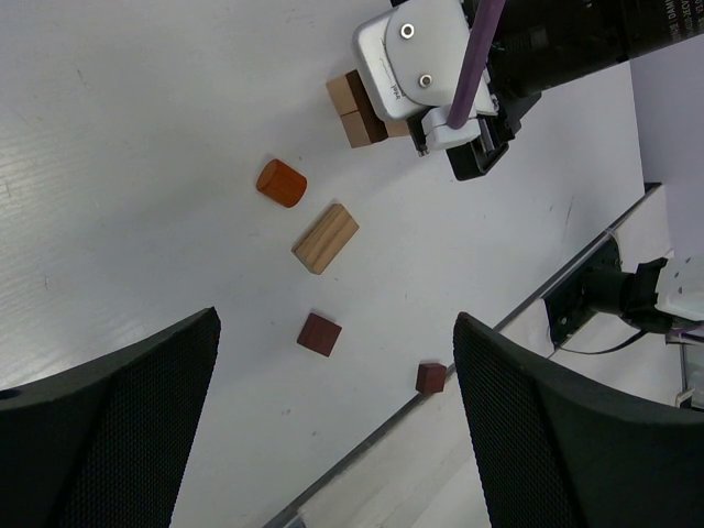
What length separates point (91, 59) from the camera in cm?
27.8

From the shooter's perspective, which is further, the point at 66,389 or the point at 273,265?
the point at 273,265

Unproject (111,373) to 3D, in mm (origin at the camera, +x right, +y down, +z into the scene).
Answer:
(-50, 22, 89)

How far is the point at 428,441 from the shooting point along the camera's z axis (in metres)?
0.487

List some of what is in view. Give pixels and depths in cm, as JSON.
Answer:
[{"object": "reddish-brown cube", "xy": [317, 333], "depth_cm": 38.2}, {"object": "tan bar", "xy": [327, 238], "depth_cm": 37.5}, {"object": "orange cylinder", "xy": [283, 183], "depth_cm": 33.4}]

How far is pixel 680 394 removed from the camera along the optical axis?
0.937 m

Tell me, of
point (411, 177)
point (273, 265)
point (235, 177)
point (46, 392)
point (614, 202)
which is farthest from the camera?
point (614, 202)

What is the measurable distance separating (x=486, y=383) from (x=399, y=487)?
0.418m

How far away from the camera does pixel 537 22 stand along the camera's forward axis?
0.668 feet

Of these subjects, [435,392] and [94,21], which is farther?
[435,392]

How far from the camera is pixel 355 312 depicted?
0.418 meters

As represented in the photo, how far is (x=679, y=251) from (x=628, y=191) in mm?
206

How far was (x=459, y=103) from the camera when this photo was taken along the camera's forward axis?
0.154 m

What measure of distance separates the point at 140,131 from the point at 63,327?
0.143 m

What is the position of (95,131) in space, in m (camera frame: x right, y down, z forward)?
(-0.170, -0.090, 0.283)

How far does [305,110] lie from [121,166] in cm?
15.3

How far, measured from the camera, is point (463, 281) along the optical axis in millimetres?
499

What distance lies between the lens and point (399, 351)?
0.455 metres
